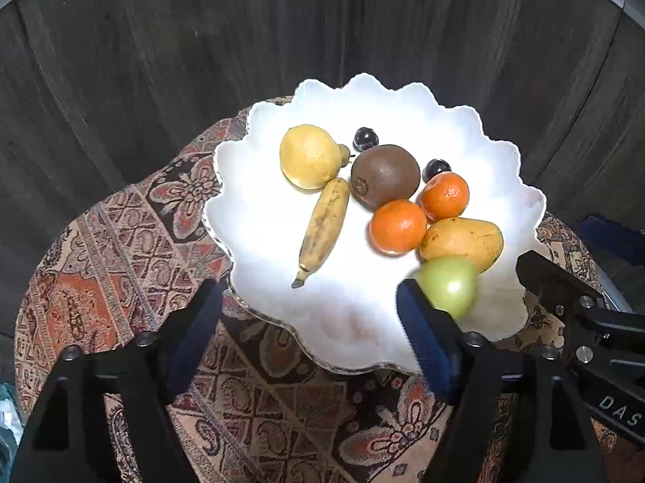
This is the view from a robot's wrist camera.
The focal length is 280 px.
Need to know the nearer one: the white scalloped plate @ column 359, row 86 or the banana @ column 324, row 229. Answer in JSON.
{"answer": "banana"}
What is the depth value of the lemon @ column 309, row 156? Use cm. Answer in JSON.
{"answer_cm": 23.9}
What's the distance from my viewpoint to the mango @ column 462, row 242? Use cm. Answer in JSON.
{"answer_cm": 19.6}
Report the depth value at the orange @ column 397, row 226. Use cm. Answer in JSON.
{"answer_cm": 20.5}
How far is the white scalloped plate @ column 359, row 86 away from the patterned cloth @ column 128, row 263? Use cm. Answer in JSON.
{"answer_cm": 29.8}
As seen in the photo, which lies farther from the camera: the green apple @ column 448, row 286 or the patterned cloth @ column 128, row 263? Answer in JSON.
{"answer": "patterned cloth"}
